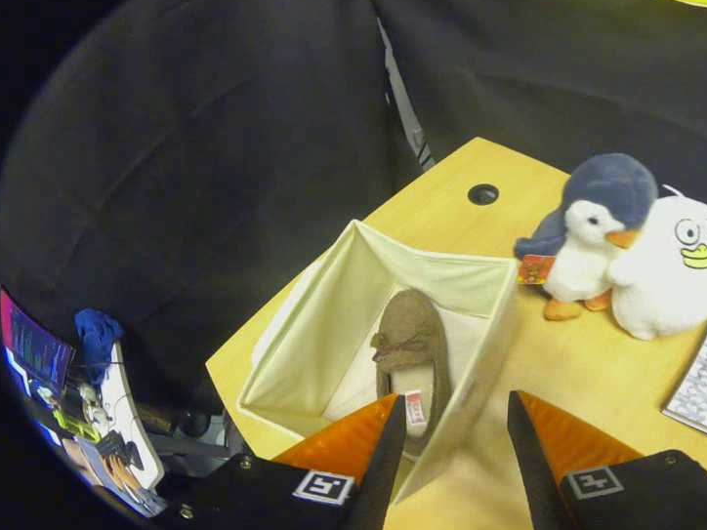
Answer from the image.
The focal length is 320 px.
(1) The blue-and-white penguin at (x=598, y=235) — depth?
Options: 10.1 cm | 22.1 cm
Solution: 22.1 cm
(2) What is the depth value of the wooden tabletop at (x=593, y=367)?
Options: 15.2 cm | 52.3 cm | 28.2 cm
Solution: 28.2 cm
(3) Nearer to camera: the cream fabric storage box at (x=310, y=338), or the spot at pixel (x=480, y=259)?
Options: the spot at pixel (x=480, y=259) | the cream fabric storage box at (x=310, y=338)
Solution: the spot at pixel (x=480, y=259)
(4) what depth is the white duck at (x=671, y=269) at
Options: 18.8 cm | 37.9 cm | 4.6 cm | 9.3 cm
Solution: 18.8 cm
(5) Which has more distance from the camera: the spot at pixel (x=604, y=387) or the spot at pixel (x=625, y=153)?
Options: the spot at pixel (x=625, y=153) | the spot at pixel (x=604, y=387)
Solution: the spot at pixel (x=625, y=153)
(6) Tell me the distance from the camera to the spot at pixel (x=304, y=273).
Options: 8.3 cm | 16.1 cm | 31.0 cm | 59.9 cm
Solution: 59.9 cm
